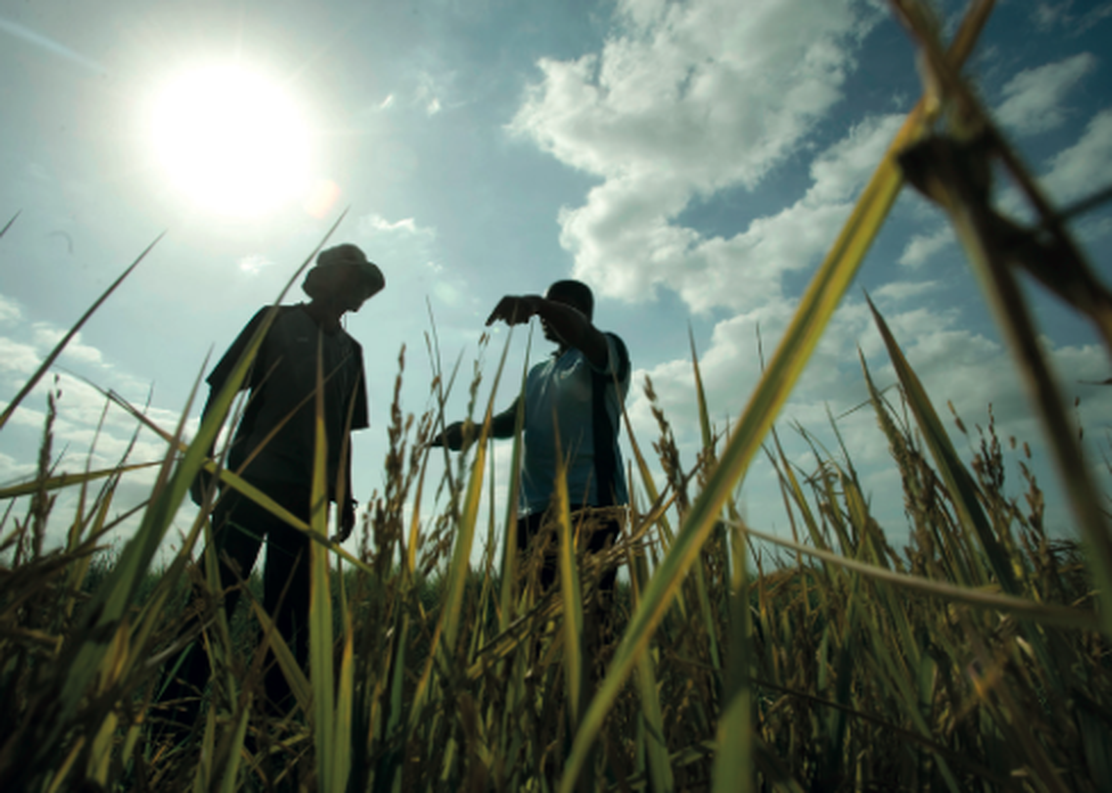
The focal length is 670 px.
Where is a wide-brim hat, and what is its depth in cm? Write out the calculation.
Location: (342, 260)
Edges: (311, 270), (381, 272)
Size in pixels = √((381 − 311)² + (272 − 270)²) = 70 px
True size ≈ 24.9 cm
Distance = focal length × true size / size in pixels = 670 × 24.9 / 70 = 238.3 cm
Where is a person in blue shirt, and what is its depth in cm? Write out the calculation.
Location: (566, 415)
Edges: (561, 281), (602, 600)
Size in pixels = √((602 − 561)² + (600 − 281)²) = 322 px
True size ≈ 103.5 cm
Distance = focal length × true size / size in pixels = 670 × 103.5 / 322 = 215.4 cm
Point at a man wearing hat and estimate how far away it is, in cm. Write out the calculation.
Location: (283, 459)
Edges: (187, 723), (342, 244)
Size in pixels = √((342 − 187)² + (723 − 244)²) = 503 px
True size ≈ 157.4 cm
Distance = focal length × true size / size in pixels = 670 × 157.4 / 503 = 209.7 cm
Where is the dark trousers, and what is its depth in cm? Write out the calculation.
Location: (276, 591)
Edges: (190, 723), (288, 488)
Size in pixels = √((288 − 190)² + (723 − 488)²) = 255 px
True size ≈ 72.0 cm
Distance = focal length × true size / size in pixels = 670 × 72.0 / 255 = 189.2 cm
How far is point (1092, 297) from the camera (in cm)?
44.6
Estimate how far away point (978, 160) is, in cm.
44.7
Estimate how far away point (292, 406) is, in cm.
214.0
